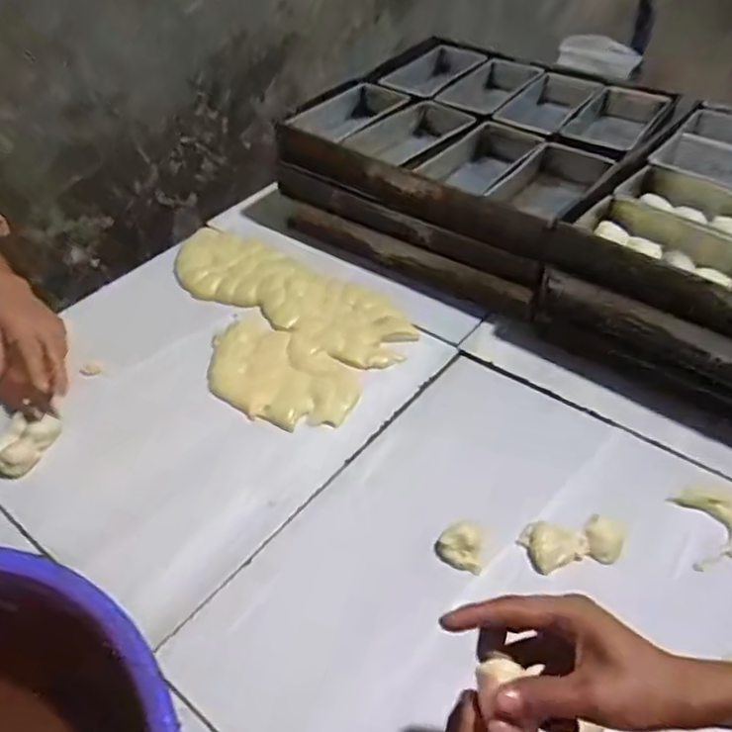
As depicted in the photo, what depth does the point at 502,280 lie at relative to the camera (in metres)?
0.863

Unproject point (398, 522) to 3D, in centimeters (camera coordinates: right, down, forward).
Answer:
(4.2, 20.6, 84.4)

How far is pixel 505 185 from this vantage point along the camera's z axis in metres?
0.885

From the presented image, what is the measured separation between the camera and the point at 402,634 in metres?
0.842

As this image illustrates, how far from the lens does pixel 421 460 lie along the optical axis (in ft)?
2.709

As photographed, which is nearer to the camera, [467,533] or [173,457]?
[467,533]

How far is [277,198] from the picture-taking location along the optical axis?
1.077 meters

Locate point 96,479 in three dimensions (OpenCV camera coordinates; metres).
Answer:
(-0.341, 0.143, 0.812)

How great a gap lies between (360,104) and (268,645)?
2.861 ft

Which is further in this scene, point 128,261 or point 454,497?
point 128,261

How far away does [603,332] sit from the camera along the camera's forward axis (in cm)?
79.2

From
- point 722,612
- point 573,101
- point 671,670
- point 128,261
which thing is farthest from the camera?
point 128,261

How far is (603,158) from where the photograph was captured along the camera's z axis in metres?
0.920

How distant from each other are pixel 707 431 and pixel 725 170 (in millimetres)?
413

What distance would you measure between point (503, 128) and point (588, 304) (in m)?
0.348

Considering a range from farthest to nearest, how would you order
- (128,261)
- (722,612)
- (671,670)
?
(128,261), (722,612), (671,670)

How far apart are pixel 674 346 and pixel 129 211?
1.140 meters

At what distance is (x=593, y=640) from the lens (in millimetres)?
373

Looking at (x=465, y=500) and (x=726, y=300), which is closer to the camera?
(x=726, y=300)

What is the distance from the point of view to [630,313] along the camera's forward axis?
0.749 metres

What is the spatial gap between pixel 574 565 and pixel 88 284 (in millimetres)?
1167

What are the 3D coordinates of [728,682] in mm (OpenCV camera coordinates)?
(209, 183, 371)

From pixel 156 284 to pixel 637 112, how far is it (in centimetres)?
81.8
